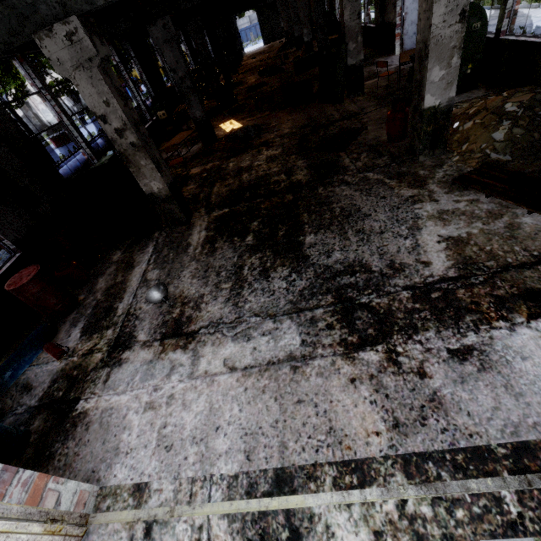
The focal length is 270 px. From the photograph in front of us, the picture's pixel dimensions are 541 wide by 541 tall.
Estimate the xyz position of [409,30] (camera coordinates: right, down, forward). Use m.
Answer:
(6.34, -10.96, 12.33)

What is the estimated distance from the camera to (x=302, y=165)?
736 cm

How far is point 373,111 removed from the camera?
869cm

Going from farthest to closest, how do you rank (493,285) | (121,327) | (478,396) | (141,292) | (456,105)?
(456,105), (141,292), (121,327), (493,285), (478,396)

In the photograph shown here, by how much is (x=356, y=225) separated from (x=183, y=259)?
140 inches

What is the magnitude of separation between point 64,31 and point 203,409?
604 cm

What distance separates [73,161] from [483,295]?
13.6 m

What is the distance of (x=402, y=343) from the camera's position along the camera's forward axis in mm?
3199

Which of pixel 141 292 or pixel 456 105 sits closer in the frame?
pixel 141 292

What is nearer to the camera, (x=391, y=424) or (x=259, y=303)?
(x=391, y=424)

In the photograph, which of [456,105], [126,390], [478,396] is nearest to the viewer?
[478,396]

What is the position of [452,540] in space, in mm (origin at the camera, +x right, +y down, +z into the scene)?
(1422, 2108, 2111)

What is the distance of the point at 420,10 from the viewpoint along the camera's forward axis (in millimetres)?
4555

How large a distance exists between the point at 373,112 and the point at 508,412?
8838 mm

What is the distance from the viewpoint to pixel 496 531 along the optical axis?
207 centimetres

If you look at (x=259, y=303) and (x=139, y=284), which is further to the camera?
(x=139, y=284)

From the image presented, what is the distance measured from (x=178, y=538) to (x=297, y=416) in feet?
5.08

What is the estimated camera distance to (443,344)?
10.0 feet

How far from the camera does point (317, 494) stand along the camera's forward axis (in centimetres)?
245

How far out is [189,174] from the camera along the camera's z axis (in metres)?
9.34

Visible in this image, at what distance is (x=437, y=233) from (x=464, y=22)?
344 cm

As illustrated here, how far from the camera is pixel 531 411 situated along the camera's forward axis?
96.3 inches

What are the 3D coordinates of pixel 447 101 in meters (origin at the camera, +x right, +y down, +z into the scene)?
(3.33, -3.19, 5.09)
